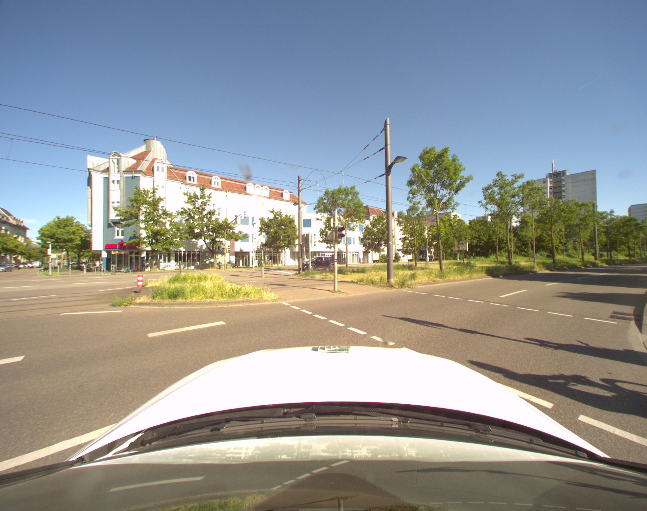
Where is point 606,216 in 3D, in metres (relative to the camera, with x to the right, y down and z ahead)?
(41.13, -5.46, 35.77)

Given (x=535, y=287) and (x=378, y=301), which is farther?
(x=535, y=287)

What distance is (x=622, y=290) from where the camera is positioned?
10.6 meters

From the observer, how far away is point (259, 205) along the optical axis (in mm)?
47960

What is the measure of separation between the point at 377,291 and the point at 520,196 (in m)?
19.1

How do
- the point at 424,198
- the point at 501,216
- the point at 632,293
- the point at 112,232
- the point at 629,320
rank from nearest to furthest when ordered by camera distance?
1. the point at 629,320
2. the point at 632,293
3. the point at 424,198
4. the point at 501,216
5. the point at 112,232

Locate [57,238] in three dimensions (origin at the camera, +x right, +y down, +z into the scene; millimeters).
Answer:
(-43799, -2549, 39182)

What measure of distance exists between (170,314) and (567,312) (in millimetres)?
10957

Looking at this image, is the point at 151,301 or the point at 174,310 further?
the point at 151,301

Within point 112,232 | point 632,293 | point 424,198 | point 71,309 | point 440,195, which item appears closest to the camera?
point 71,309

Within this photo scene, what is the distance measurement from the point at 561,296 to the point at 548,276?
10712mm

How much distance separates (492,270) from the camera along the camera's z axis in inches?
680

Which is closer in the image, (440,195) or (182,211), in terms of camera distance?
(440,195)

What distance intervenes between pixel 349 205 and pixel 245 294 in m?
16.8

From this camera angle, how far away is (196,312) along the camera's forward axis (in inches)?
264

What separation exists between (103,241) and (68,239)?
54.4ft

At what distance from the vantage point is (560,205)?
24.8 meters

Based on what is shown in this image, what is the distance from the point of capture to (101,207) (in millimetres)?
33847

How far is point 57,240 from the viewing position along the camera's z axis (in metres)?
41.8

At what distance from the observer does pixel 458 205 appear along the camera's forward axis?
1665 centimetres

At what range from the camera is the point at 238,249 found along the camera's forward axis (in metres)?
45.0

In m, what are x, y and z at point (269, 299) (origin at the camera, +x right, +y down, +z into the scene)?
(-2.03, 1.55, 8.49)

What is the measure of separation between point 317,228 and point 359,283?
38547mm
